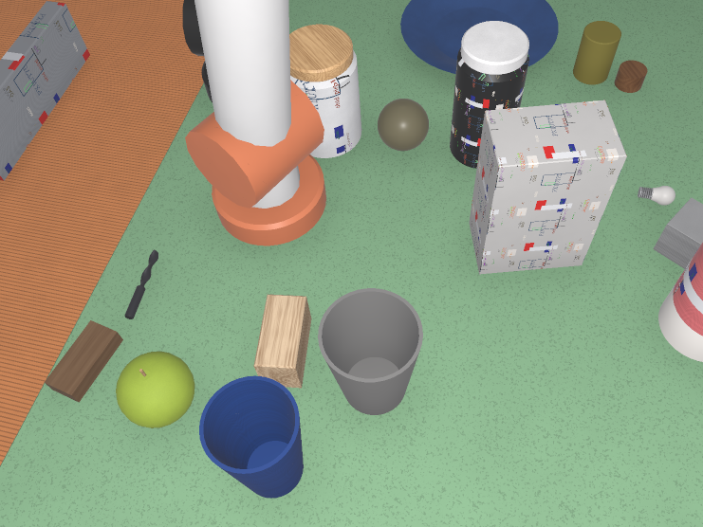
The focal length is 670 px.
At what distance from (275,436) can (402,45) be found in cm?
52.5

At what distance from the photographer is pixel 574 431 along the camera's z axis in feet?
1.865

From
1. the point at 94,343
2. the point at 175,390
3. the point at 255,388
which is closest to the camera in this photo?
the point at 255,388

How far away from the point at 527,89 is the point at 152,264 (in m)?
0.476

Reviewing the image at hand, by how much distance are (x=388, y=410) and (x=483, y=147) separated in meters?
0.244

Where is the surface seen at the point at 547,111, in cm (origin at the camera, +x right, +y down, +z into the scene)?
(16.3, -12.6, 55.5)

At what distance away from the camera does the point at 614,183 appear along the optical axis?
0.552 metres

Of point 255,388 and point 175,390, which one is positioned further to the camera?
point 175,390

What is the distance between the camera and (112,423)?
0.599m

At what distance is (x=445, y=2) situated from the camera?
2.882 feet

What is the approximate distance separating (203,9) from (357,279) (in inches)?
11.64

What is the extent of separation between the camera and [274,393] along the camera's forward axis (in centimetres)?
50.4

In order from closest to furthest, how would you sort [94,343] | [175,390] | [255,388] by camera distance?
1. [255,388]
2. [175,390]
3. [94,343]

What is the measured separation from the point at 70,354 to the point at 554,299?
1.496 ft

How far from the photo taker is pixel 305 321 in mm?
611

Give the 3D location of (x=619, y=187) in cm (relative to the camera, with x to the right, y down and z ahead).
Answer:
(28.4, -8.1, 70.8)

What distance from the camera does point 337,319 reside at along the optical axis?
547 mm

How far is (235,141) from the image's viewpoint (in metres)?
0.589

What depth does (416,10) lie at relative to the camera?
862 mm

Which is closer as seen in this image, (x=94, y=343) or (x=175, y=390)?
(x=175, y=390)

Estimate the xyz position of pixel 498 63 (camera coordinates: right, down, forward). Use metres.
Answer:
(0.134, -0.182, 0.609)

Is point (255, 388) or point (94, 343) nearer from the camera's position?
point (255, 388)

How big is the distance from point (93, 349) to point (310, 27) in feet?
1.250
